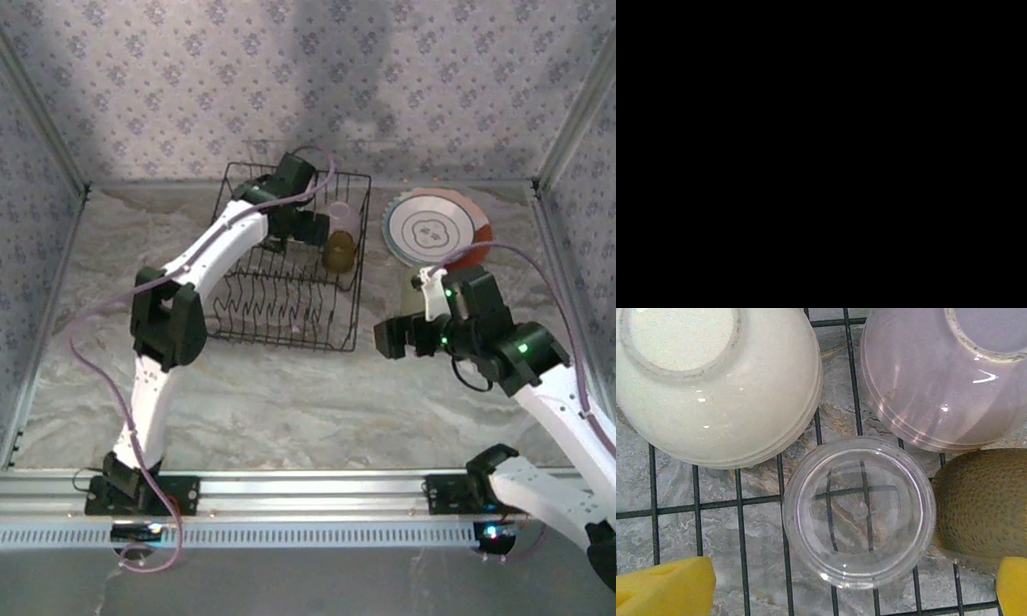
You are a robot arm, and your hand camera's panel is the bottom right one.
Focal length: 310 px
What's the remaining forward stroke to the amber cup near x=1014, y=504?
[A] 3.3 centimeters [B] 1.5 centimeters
A
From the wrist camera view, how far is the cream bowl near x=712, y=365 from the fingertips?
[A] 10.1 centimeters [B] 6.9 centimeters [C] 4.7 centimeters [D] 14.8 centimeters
A
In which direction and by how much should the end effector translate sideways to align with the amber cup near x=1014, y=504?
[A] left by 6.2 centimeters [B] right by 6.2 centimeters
B
